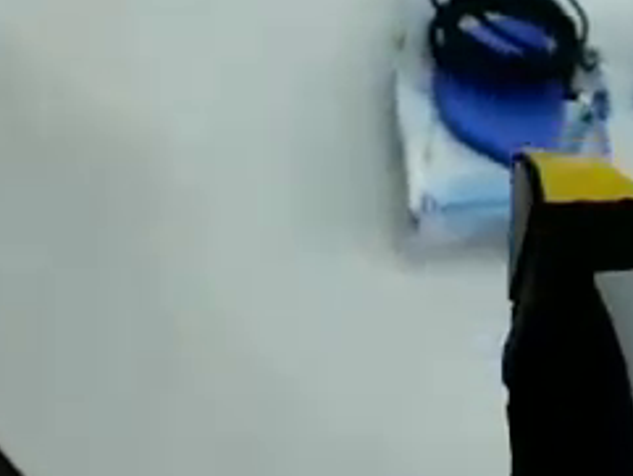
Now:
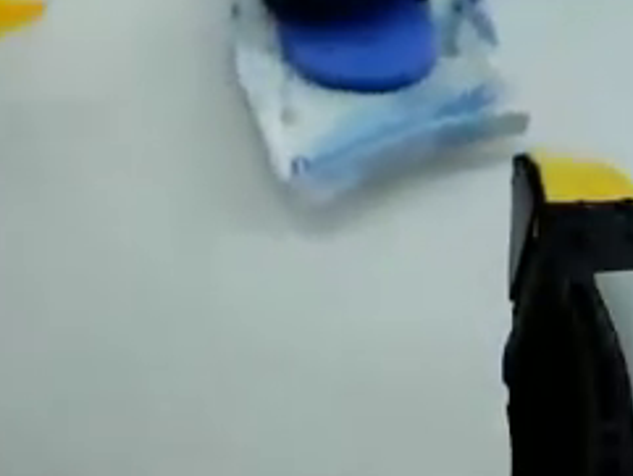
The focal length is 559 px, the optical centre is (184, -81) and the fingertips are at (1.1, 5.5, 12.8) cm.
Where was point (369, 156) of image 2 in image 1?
[486, 218]
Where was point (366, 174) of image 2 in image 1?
[476, 234]
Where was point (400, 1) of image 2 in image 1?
[547, 93]
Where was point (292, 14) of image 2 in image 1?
[449, 66]
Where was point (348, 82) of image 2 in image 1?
[482, 146]
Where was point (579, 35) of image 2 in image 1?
out of view
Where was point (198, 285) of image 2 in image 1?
[297, 283]
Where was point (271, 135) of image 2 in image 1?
[413, 168]
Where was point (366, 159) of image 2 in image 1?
[483, 220]
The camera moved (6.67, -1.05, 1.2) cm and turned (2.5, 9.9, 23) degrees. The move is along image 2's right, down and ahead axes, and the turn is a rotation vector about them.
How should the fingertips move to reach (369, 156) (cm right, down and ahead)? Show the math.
In image 1: (486, 218)
Lens distortion: too large to triangulate
Depth ≈ 19.0 cm
Right of the camera ≈ 7.0 cm
Down from the camera ≈ 9.0 cm
Offset = (right, down, depth) - fingertips = (7.0, 9.0, 19.0) - (1.1, 5.5, 12.8) = (5.9, 3.5, 6.2) cm
Between the fingers? no
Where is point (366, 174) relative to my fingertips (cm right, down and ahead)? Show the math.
In image 1: (476, 234)
Lens distortion: too large to triangulate
Depth ≈ 20.7 cm
Right of the camera ≈ 7.6 cm
Down from the camera ≈ 10.6 cm
Offset = (right, down, depth) - fingertips = (7.6, 10.6, 20.7) - (1.1, 5.5, 12.8) = (6.5, 5.1, 7.9) cm
Between the fingers? no
